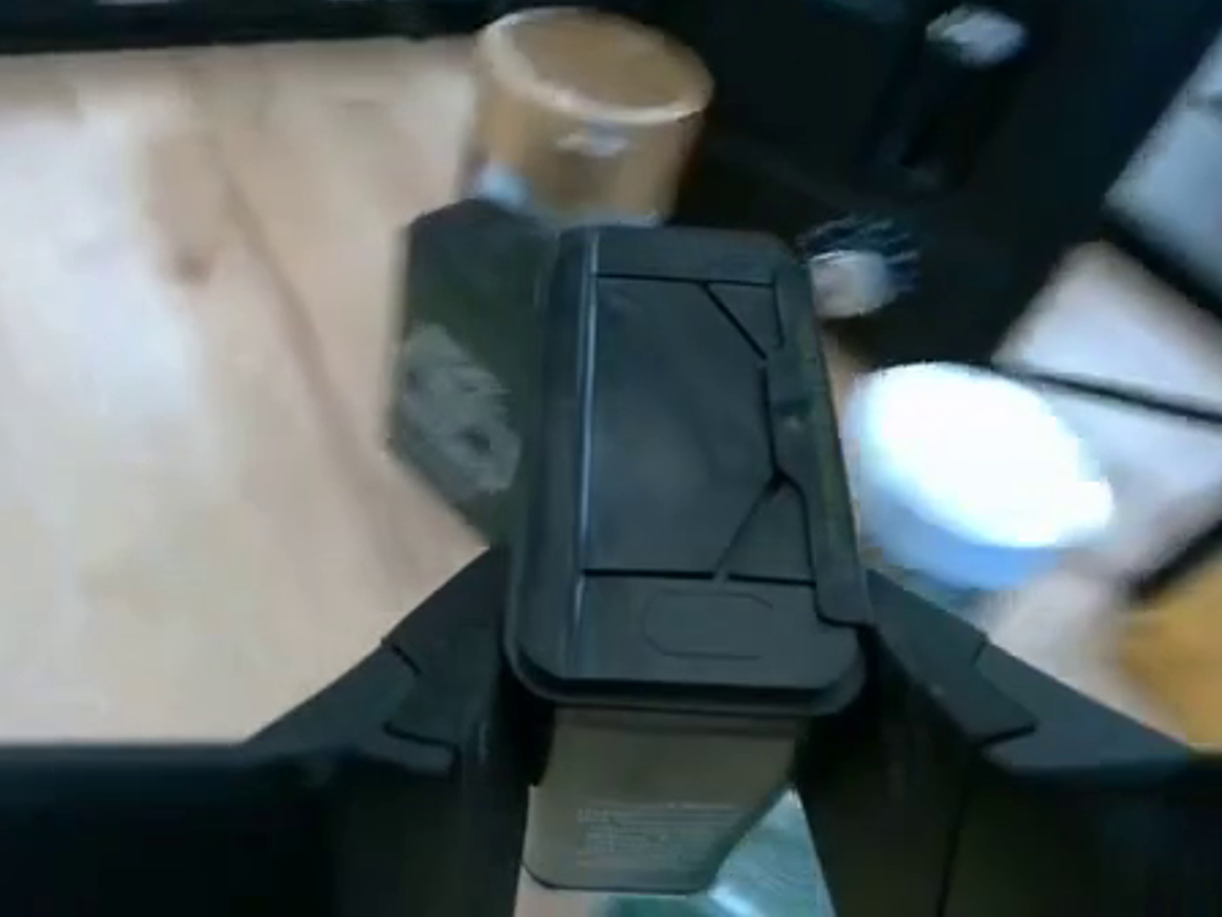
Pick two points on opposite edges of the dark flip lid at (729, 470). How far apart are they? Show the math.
Actual size ≈ 3.1 cm
Edges: (528, 460), (843, 477)
Apparent size = √((843 − 528)² + (477 − 460)²) = 315 px
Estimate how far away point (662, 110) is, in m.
0.22
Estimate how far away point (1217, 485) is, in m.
0.35
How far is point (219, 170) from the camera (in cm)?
34.8
